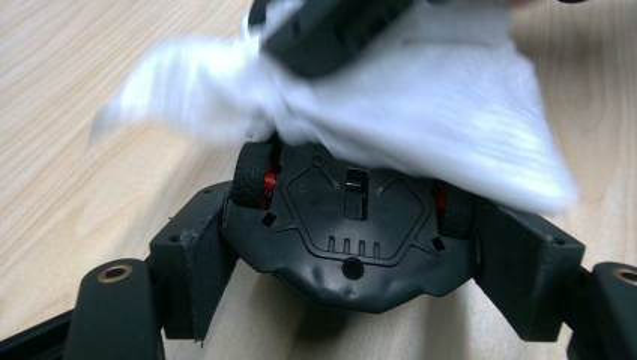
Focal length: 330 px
Q1. depth check: pixel x=33, y=260 beyond pixel x=376, y=252? Return a boolean.
A1. True

Q2. what depth is pixel x=21, y=54 at
(Unit: inches)
A2. 7.7

Q3. How distant is pixel x=33, y=260 from pixel x=259, y=26, in inches?
A3. 4.7

